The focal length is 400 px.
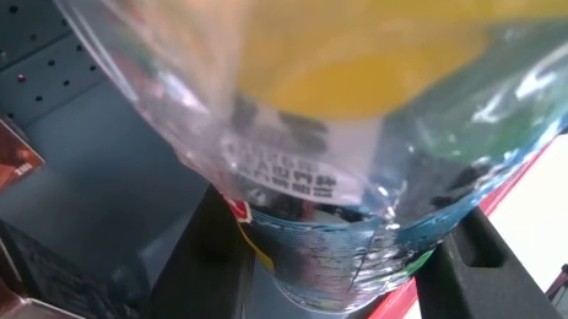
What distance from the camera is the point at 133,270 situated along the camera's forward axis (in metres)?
0.265

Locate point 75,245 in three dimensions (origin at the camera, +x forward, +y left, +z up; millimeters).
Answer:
(271, 139, -58)

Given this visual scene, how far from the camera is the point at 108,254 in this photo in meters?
0.269

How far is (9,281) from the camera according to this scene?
0.376 ft

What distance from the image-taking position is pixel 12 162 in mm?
283

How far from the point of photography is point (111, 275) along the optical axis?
264mm

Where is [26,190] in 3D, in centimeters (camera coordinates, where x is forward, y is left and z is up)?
(28.6, 18.1, -2.2)

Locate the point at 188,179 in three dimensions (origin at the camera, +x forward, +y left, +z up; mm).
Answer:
(301, 71, -15)

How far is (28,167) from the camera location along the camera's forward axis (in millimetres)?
295

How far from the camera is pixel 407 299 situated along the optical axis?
0.840 ft

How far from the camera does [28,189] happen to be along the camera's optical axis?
287 millimetres

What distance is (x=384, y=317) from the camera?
0.805ft
